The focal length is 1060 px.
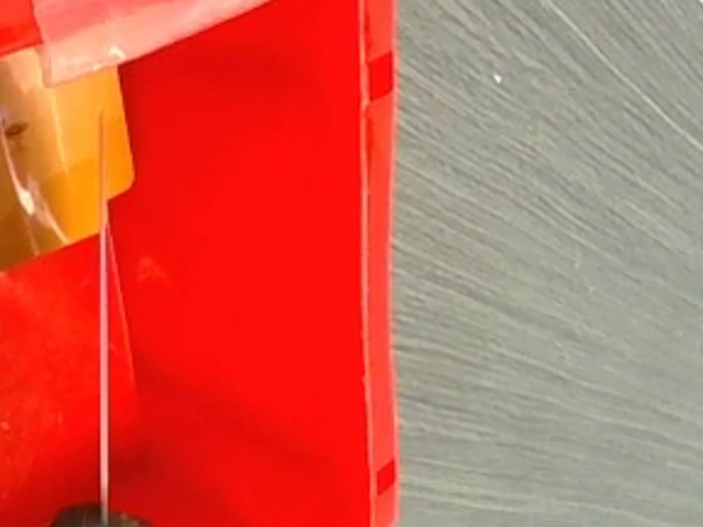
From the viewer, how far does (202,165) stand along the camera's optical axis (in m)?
0.222

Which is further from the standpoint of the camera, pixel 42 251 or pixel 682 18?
pixel 682 18

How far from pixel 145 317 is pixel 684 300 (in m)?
0.347

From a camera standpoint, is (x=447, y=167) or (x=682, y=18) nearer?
(x=447, y=167)

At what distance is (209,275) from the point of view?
0.771 ft

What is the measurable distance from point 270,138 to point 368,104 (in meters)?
0.024

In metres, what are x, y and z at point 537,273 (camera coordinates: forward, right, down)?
(0.424, 0.067, 0.005)

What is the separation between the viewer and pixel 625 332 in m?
0.502

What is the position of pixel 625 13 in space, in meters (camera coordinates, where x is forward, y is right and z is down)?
(0.409, 0.091, -0.085)

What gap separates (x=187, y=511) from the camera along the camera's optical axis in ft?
0.882

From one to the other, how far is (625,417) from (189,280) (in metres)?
0.345

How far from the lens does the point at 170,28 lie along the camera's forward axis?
14.7 centimetres

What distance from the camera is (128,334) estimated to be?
0.263 meters

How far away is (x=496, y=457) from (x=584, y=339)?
0.063 metres

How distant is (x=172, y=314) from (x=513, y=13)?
16.5 cm

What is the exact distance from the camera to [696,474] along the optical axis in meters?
0.642

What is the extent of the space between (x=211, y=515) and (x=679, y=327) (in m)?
0.335

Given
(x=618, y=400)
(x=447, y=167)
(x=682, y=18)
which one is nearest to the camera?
(x=447, y=167)

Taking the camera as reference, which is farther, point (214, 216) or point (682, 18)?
point (682, 18)

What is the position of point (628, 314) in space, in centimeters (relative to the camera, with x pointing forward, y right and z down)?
(49.7, 11.6, 2.4)

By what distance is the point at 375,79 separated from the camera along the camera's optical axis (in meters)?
0.189

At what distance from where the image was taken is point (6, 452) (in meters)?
0.244

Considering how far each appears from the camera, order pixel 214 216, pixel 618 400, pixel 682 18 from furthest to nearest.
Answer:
pixel 618 400 → pixel 682 18 → pixel 214 216
